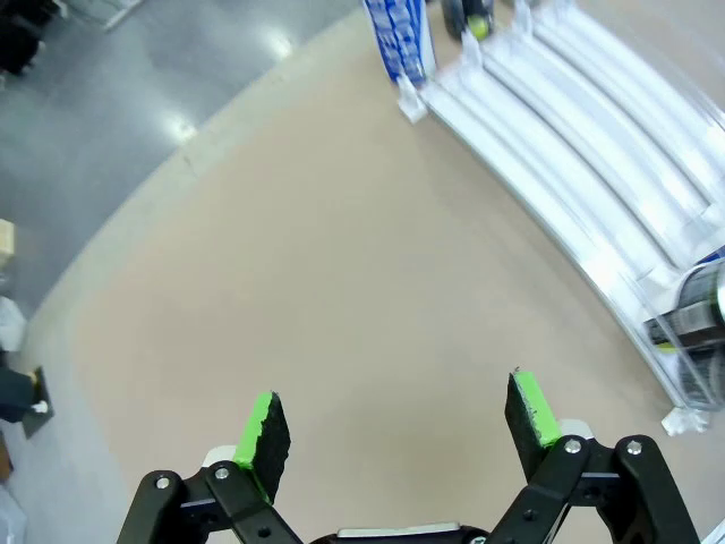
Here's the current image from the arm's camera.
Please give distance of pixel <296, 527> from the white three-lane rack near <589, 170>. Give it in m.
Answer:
0.403
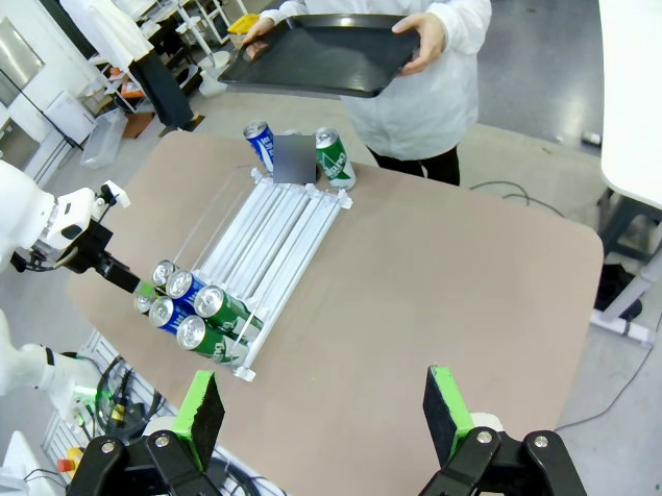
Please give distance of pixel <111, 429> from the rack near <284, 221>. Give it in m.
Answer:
0.686
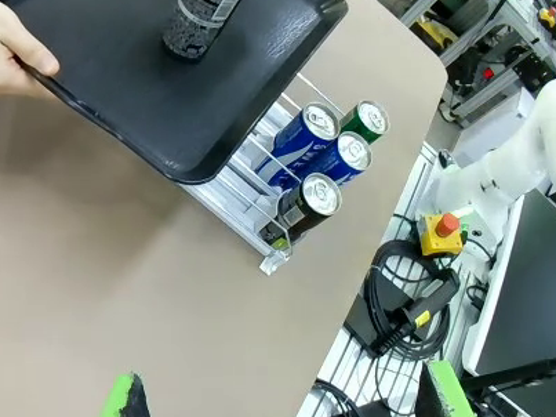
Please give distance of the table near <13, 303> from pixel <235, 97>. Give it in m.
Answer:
0.320
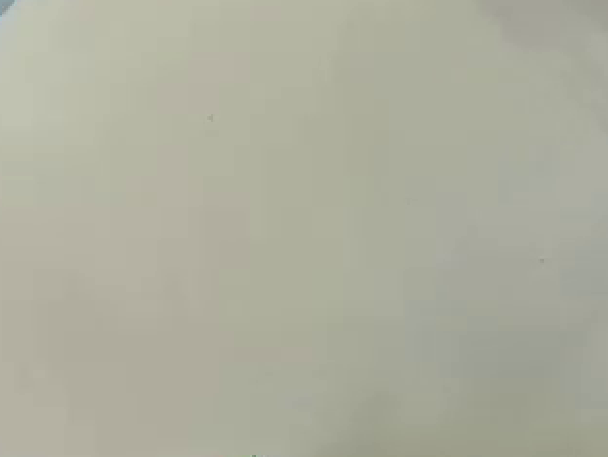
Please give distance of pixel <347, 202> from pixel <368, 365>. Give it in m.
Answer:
0.060
